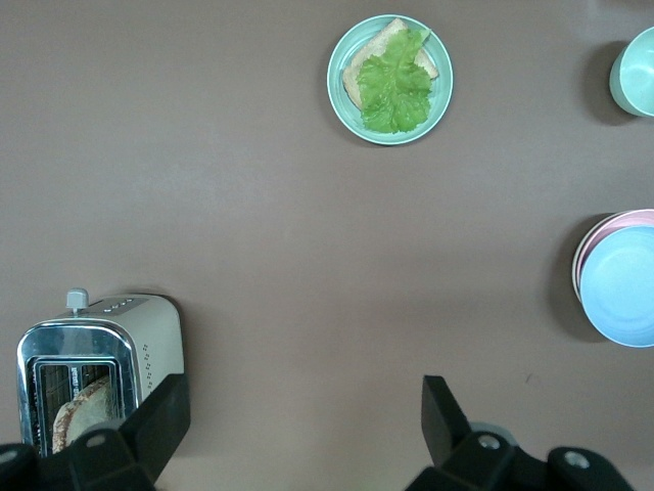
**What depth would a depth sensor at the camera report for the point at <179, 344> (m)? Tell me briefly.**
0.642 meters.

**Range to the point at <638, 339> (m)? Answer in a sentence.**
It's about 0.651 meters away.

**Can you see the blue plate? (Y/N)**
Y.

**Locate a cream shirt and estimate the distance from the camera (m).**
I can't tell, because I don't see any cream shirt.

